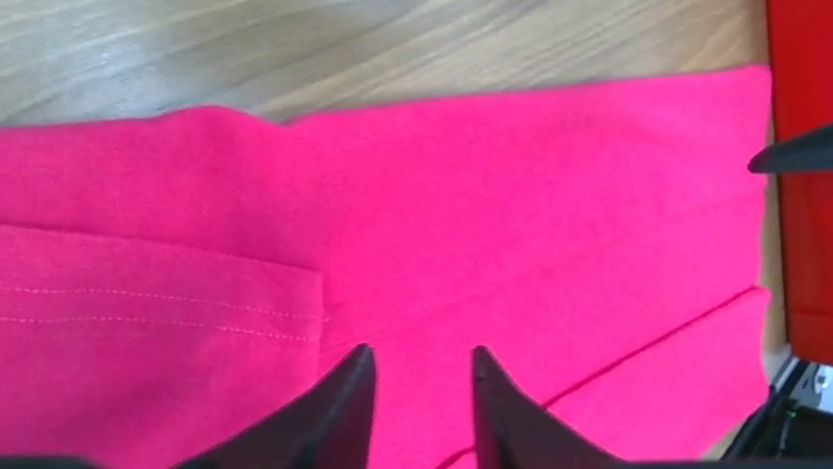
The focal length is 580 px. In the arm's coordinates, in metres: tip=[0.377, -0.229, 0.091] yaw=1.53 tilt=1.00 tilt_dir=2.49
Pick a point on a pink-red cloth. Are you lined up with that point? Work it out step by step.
Pink-red cloth: at (171, 269)
Going straight down, the gripper lands at: (298, 322)
Gap right in the image ≈ -0.041 m
Gap up in the image ≈ 0.021 m
Image right, in the arm's axes = (cos(yaw), sin(yaw)) = (cos(1.53), sin(1.53)) = (0.041, 0.999)
Image up, in the arm's axes = (-sin(yaw), cos(yaw)) = (-0.999, 0.041)
Move = gap right × image right + gap up × image up = -0.041 × (0.041, 0.999) + 0.021 × (-0.999, 0.041) = (-0.023, -0.040) m
New position = tip + move = (0.377, -0.229) + (-0.023, -0.040) = (0.354, -0.269) m
Distance to move = √((-0.023)² + (-0.040)²) = 0.046 m
Lined up (within 0.02 m)? 0.046 ≥ 0.02, so no
